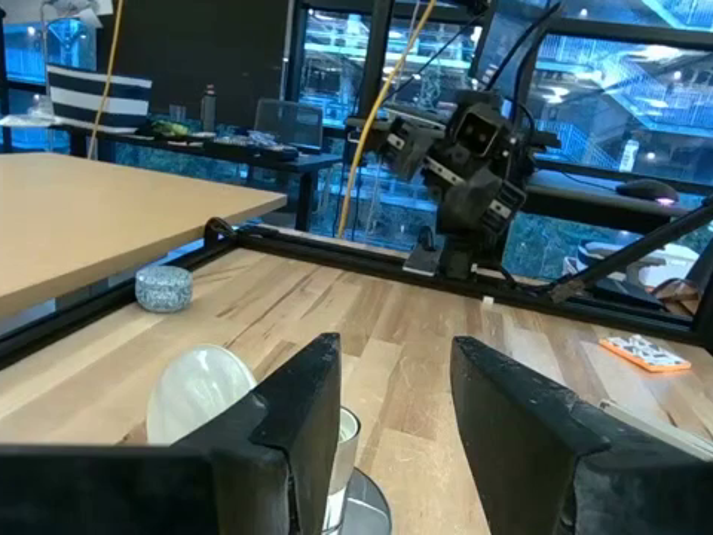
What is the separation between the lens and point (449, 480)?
35.1cm

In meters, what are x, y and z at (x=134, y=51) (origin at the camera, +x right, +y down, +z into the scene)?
(-1.309, -1.273, 2.780)

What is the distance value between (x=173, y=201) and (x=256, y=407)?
1.006m

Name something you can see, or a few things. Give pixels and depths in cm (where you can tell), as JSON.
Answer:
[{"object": "wooden table", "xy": [484, 321], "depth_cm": 66.0}, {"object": "blue-grey cap", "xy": [165, 290], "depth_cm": 52.1}, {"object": "lightbulb", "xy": [201, 400]}, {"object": "socket", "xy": [367, 503], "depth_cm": 31.3}]

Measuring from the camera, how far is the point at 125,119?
2.428 metres

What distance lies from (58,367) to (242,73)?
2712mm

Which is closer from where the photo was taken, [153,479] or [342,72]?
[153,479]

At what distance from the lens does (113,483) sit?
0.116 feet

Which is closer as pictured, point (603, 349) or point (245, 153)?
point (603, 349)

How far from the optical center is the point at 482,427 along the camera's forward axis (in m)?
0.086

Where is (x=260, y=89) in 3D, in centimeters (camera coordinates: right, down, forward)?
(-56.4, -104.0, 280.7)

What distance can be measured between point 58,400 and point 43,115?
8.920 ft

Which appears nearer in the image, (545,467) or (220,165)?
(545,467)

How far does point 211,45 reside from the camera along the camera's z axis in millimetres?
2760

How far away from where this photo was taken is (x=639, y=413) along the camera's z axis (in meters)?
0.465

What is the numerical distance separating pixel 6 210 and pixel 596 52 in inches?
107.17

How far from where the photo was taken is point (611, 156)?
8.577 ft

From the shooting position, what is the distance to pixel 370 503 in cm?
31.3
